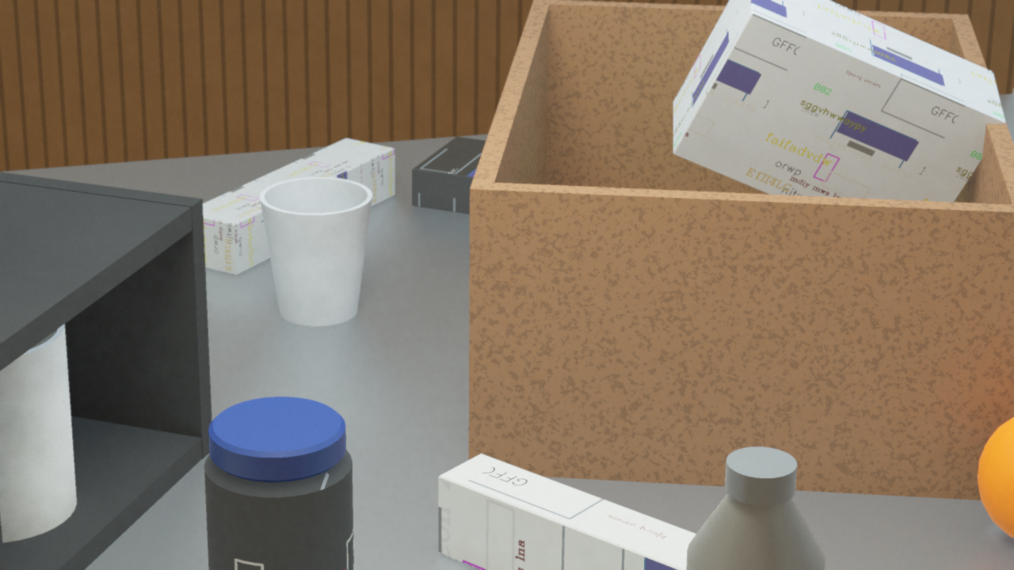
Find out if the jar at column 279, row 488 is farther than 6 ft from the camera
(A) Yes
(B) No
(B) No
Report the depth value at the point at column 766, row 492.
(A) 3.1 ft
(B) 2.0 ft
(A) 3.1 ft
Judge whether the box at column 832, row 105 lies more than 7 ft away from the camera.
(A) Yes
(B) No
(B) No
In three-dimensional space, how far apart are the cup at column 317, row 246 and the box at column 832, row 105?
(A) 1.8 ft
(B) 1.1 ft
(B) 1.1 ft
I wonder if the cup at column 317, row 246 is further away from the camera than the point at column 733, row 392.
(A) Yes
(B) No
(A) Yes
